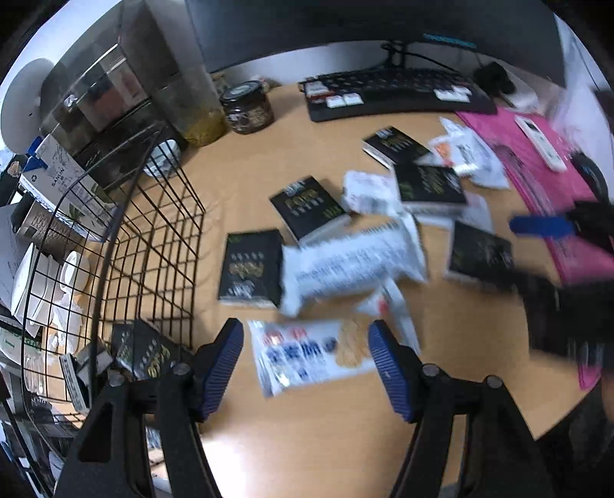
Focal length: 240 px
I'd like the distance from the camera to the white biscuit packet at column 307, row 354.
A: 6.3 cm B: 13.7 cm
B
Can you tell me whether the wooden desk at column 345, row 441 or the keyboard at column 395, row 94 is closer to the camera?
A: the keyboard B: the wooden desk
B
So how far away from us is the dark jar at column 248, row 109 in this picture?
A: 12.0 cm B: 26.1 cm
B
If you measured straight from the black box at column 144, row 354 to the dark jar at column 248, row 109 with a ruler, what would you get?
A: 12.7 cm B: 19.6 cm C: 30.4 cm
C
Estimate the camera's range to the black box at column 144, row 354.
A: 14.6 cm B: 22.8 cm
A
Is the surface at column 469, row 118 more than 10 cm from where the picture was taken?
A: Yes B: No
A
